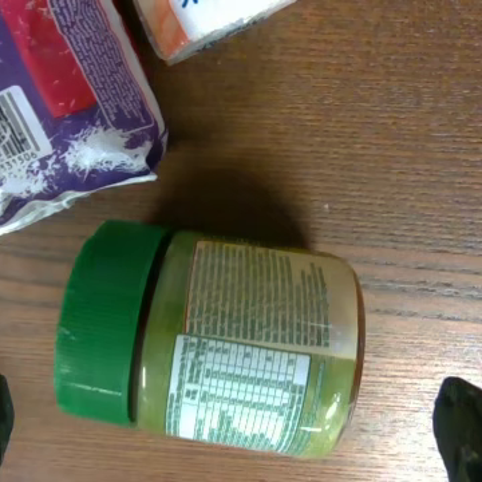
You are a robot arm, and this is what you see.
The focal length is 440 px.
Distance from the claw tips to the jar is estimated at 2 cm.
